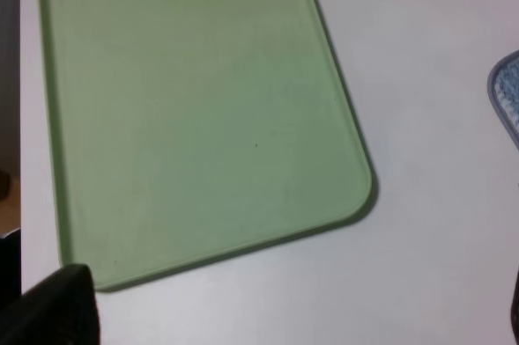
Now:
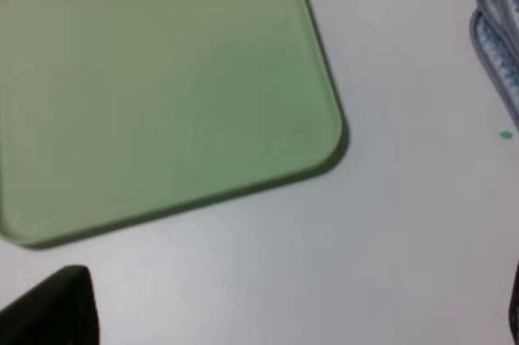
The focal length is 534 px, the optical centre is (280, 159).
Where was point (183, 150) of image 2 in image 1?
[230, 201]
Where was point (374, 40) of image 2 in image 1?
[400, 98]
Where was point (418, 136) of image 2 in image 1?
[443, 188]
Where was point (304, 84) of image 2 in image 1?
[337, 140]
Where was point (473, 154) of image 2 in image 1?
[494, 204]
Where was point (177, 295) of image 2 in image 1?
[229, 334]
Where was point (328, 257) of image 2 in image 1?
[362, 300]
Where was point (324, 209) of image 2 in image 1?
[358, 255]
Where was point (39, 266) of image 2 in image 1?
[108, 307]
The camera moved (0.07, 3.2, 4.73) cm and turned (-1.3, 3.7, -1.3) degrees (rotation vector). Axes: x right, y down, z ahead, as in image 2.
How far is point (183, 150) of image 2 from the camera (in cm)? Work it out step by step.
Same point in image 1: (230, 201)
Lens distortion: small
Without the rotation = (230, 201) rotated by (1.3, -3.7, 1.3) degrees = (194, 188)
Disparity in y = 188 − 150 = 38 px
Pixels from centre = 188 − 159 = 29 px
Depth = (focal length × move down − pixels from centre × move ahead) / disparity = (534 × 3.2 − 29 × 4.73) / 38 = (1708.8 − 137.17) / 38 = 1571.63 / 38 = 41.4 cm
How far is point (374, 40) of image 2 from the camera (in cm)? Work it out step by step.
Same point in image 1: (400, 98)
Lens distortion: small
Without the rotation = (400, 98) rotated by (1.3, -3.7, 1.3) degrees = (366, 89)
Disparity in y = 89 − 40 = 49 px
Pixels from centre = 89 − 159 = -70 px
Depth = (focal length × move down − pixels from centre × move ahead) / disparity = (534 × 3.2 − (-70) × 4.73) / 49 = (1708.8 − (-331.1)) / 49 = 2039.9 / 49 = 41.6 cm
